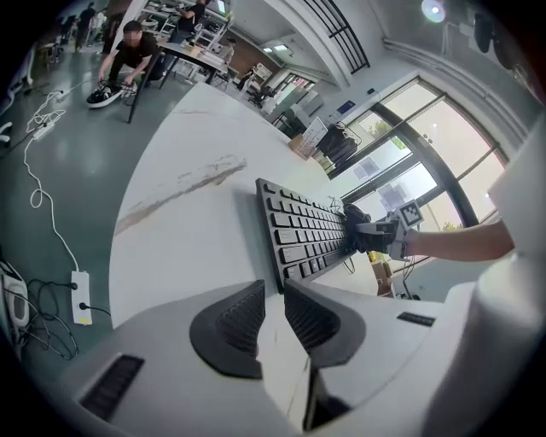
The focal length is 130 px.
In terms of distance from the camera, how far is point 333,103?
2.763 metres

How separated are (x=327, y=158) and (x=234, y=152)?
3.704 metres

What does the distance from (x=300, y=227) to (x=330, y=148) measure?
3.170 metres

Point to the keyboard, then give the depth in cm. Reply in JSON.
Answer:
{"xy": [302, 234], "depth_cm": 15.8}

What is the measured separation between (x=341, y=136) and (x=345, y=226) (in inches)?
120.39

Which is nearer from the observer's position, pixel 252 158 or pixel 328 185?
pixel 252 158

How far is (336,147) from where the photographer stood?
249.6 centimetres

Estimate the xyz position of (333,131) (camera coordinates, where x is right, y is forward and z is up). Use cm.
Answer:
(137.1, 252.9, 199.7)

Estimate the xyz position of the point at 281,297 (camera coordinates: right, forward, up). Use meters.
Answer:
(0.007, 0.113, -0.079)

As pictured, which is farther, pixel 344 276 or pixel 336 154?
pixel 336 154

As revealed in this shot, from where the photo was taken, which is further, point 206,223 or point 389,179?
point 389,179

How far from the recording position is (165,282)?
61mm

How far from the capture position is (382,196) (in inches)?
85.71

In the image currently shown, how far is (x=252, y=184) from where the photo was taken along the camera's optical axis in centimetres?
16.9

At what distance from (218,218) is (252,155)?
0.148m

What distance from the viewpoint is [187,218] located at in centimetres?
9.1

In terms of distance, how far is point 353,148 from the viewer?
2.370 m

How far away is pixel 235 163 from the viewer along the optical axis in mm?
168
